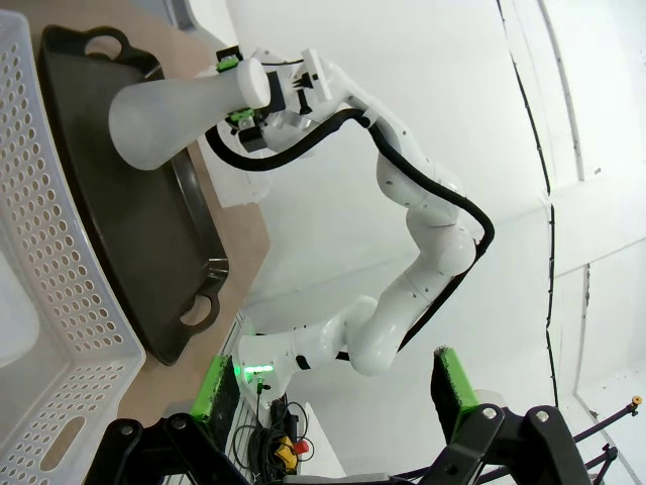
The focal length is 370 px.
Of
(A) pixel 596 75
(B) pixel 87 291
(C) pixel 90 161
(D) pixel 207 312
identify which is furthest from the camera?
(A) pixel 596 75

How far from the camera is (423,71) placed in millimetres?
1112

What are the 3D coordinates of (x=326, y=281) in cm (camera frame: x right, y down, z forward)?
(4.0, 10.8, 127.2)

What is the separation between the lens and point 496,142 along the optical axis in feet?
3.876

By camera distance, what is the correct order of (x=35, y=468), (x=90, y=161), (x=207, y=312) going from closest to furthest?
(x=35, y=468)
(x=90, y=161)
(x=207, y=312)

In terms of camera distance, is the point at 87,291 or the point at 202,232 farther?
the point at 202,232

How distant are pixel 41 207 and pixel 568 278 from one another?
175.4 centimetres

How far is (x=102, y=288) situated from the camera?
24.8 cm

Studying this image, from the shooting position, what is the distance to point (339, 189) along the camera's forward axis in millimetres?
1154

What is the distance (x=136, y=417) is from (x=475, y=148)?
1274 mm

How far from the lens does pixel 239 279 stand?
74.6cm

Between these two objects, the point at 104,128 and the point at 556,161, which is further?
the point at 556,161

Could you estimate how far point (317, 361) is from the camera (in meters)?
0.788

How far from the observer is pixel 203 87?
0.341m

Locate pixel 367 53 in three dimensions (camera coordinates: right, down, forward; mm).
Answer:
(177, -661, 1100)

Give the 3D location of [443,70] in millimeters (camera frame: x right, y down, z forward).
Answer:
(442, -620, 1105)

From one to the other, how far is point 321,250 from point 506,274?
0.764 metres

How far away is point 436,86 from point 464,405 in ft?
4.121

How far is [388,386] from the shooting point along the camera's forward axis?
1510 mm

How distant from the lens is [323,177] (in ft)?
3.743

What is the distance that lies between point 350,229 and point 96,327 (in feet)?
3.282

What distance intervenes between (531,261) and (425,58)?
2.935 ft

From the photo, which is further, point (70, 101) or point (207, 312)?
point (207, 312)
